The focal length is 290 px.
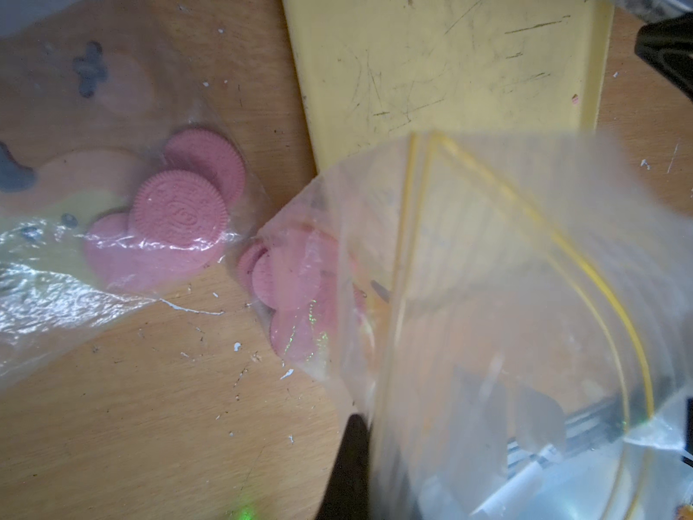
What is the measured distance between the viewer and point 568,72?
8.45 inches

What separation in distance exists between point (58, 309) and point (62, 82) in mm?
110

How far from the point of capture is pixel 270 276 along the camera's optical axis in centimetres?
17.8

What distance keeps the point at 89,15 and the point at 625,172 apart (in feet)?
1.33

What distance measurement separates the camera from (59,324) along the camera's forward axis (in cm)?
17.4

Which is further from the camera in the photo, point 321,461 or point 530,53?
point 321,461

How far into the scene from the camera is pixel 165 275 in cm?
17.3

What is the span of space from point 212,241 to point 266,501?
0.24 meters

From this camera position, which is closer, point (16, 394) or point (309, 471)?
point (16, 394)

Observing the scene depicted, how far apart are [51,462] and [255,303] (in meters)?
0.17

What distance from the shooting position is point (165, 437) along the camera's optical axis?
0.22 m

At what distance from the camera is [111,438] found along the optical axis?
213 mm

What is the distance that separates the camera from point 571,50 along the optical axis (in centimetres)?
21.0

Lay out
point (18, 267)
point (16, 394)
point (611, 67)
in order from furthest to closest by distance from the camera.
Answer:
point (611, 67) → point (16, 394) → point (18, 267)

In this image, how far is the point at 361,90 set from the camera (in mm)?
179

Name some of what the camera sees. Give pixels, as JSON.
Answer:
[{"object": "clear resealable bag", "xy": [521, 270]}]

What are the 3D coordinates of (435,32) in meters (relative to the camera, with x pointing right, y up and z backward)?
(0.056, 0.133, -0.180)

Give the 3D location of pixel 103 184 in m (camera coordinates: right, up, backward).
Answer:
(-0.128, 0.038, -0.162)
